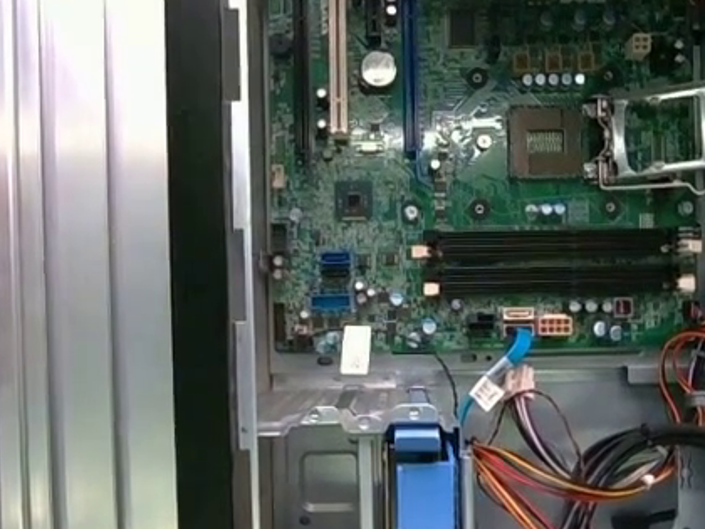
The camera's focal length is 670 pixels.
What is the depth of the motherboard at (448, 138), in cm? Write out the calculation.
True size ≈ 24.1 cm
Opposite edges: (269, 141), (696, 136)
Size in pixels = √((696 - 269)² + (141 - 136)²) = 427 px
Depth = focal length × true size / size in pixels = 670 × 24.1 / 427 = 37.8 cm
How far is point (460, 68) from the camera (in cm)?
37.7
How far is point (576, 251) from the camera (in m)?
0.374
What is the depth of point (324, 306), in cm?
37.4
